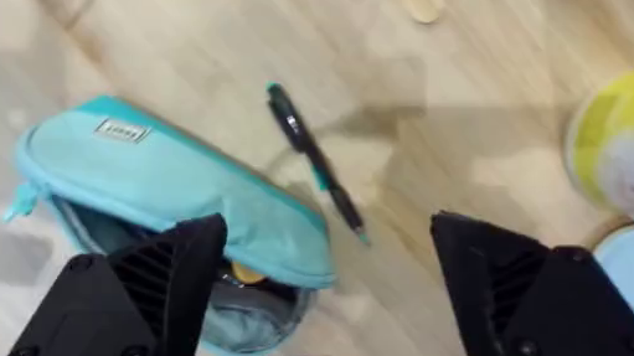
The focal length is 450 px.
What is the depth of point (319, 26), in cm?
34.2
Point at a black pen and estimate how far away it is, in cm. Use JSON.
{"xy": [317, 161], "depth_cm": 35.2}
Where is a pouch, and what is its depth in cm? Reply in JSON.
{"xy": [173, 176], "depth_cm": 28.9}
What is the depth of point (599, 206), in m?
0.338
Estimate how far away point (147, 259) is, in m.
0.152
